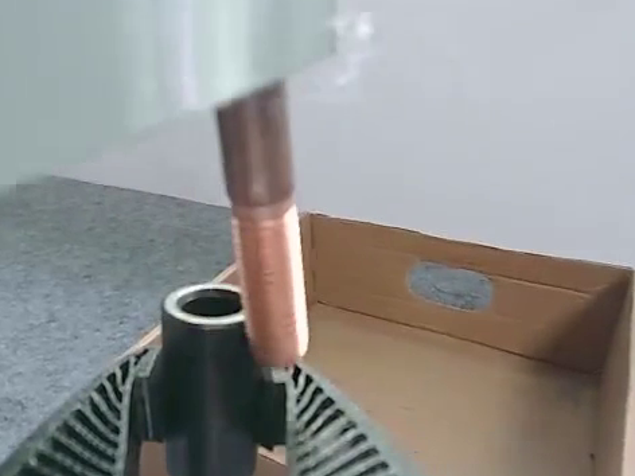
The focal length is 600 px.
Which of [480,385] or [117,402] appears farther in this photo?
[480,385]

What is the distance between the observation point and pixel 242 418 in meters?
0.11

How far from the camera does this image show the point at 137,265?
44.4 cm

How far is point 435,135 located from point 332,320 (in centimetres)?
18.2

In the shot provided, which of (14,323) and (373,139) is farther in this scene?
(373,139)

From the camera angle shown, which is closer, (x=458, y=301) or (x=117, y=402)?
(x=117, y=402)

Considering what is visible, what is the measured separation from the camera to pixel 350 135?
510 millimetres

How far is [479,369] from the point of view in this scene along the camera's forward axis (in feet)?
1.11

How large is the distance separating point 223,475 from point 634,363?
7.83 inches

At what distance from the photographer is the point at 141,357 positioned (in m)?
0.12

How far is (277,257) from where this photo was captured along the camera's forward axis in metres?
0.09

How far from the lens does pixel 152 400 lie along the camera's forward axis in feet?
0.36

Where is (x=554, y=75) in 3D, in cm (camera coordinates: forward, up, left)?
(42.7, 11.0, -16.1)

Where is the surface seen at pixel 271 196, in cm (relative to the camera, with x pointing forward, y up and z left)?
(8.4, 0.6, 0.6)

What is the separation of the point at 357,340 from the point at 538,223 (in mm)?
194

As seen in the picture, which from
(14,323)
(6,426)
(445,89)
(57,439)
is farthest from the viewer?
(445,89)

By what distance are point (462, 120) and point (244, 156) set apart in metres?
0.41

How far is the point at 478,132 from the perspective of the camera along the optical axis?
464 mm

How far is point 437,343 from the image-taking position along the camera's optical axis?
0.36 m

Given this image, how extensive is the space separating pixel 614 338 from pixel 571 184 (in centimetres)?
16.0

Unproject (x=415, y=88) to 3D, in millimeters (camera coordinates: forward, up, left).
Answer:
(470, 114, -74)

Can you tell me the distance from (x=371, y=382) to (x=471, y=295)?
0.11 metres

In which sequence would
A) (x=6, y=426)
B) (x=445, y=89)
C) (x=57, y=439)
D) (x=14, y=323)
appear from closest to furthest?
(x=57, y=439) < (x=6, y=426) < (x=14, y=323) < (x=445, y=89)
